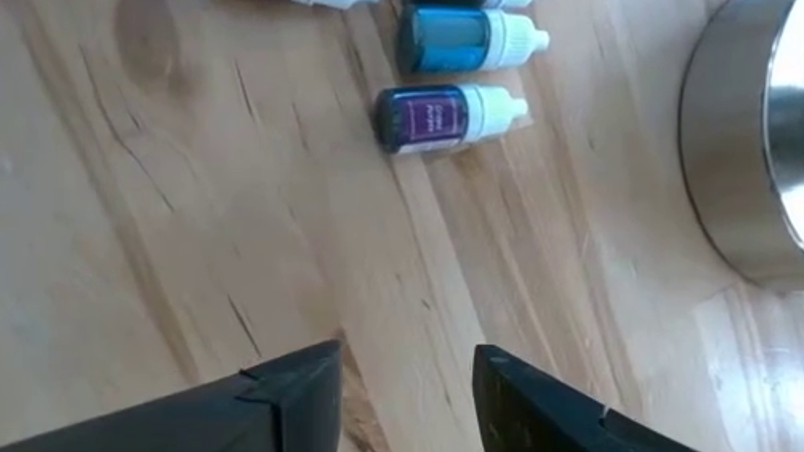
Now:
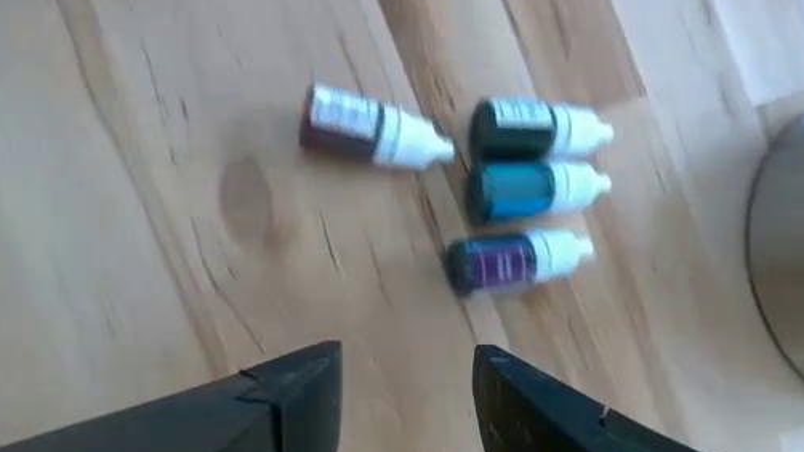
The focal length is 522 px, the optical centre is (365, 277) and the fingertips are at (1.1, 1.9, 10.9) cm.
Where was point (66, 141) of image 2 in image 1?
out of view
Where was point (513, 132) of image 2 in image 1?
out of view
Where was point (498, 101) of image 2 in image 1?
out of view
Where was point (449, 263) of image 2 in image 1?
[376, 117]
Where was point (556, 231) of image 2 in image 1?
[491, 88]
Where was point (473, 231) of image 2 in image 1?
[403, 85]
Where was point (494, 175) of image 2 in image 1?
[425, 18]
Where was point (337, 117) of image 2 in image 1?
out of view
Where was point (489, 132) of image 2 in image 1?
out of view
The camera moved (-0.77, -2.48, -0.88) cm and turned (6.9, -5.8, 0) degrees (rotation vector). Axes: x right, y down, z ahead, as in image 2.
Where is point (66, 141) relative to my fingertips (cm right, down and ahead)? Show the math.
Match in image 1: out of view, so can't triangulate
Depth ≈ 15.4 cm
Right of the camera = (x - centre x) · depth / focal length = (66 - 365) · 15.4 / 522 = -8.8 cm
Down from the camera = (y - centre y) · depth / focal length = (141 - 277) · 15.4 / 522 = -4.0 cm
From the fingertips = (right, down, depth) - fingertips = (-8.8, -4.0, 15.4) - (1.1, 1.9, 10.9) = (-9.9, -5.9, 4.5) cm
Between the fingers? no
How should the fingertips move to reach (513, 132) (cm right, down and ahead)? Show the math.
Match in image 1: out of view, so can't triangulate
Depth ≈ 16.4 cm
Right of the camera = (x - centre x) · depth / focal length = (513 - 365) · 16.4 / 522 = 4.6 cm
Down from the camera = (y - centre y) · depth / focal length = (132 - 277) · 16.4 / 522 = -4.6 cm
From the fingertips = (right, down, depth) - fingertips = (4.6, -4.6, 16.4) - (1.1, 1.9, 10.9) = (3.5, -6.5, 5.5) cm
Between the fingers? no
